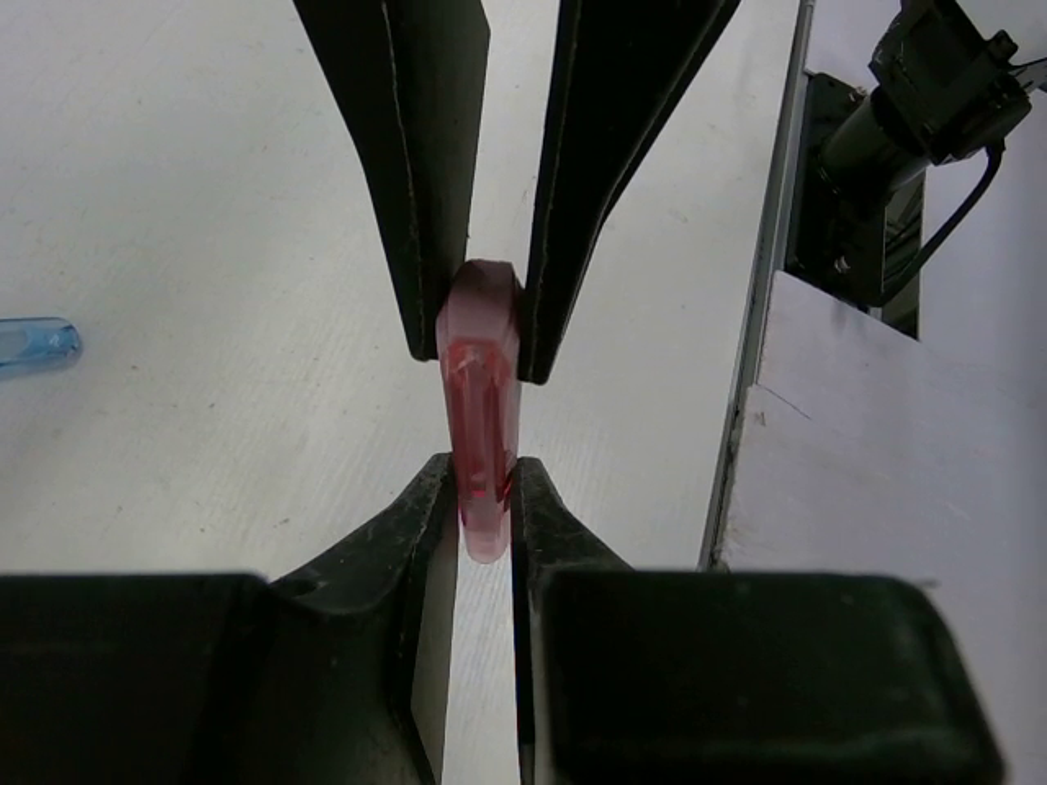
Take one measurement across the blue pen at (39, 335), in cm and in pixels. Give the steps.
Actual size ~ 2.3 cm
Edge pixels: (38, 317), (41, 369)
Size in pixels = sqrt((41 - 38)**2 + (369 - 317)**2) = 52 px
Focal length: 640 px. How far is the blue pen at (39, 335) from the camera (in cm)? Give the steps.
Distance from the camera = focal length * actual size / size in pixels = 640 * 2.3 / 52 = 28.3 cm
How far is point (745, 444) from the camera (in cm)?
36.9
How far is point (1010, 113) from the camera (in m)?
0.35
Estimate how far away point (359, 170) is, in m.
0.36
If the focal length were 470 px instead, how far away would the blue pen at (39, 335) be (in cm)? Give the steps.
Distance from the camera = focal length * actual size / size in pixels = 470 * 2.3 / 52 = 20.8 cm
